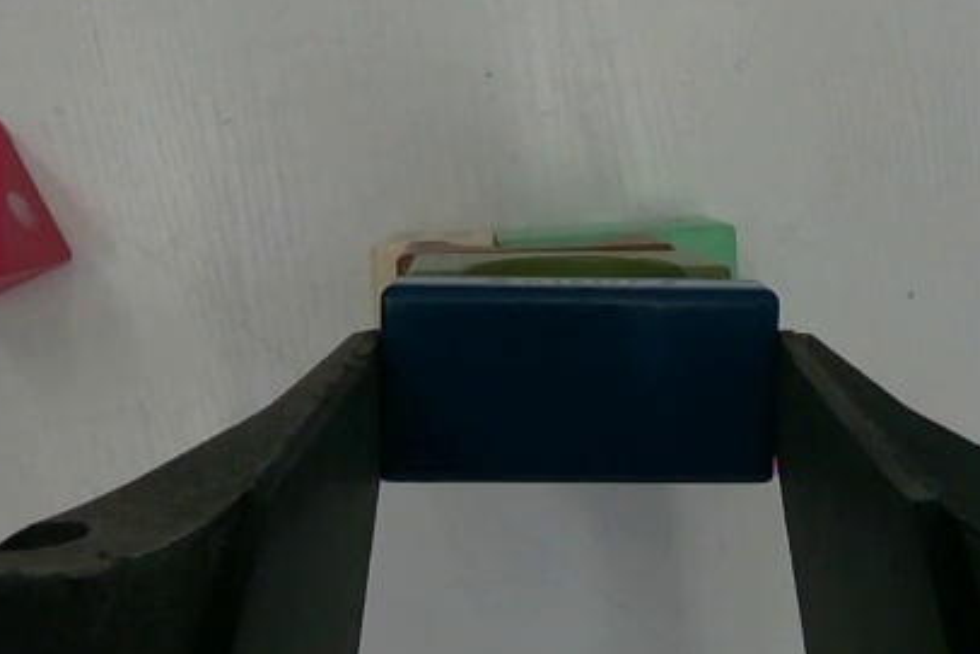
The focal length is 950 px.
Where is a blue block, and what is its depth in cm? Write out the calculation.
Position in the image: (517, 377)
Opposite edges: (577, 479), (579, 281)
Span in the image = sqrt((579 - 577)^2 + (479 - 281)^2) = 198 px
True span: about 2.9 cm
Distance = focal length * true span / span in the image = 950 * 2.9 / 198 = 13.9 cm
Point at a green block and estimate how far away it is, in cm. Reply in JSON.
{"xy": [715, 232], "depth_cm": 23.6}
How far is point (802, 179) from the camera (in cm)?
26.4
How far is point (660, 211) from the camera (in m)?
0.261
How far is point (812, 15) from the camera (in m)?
0.261
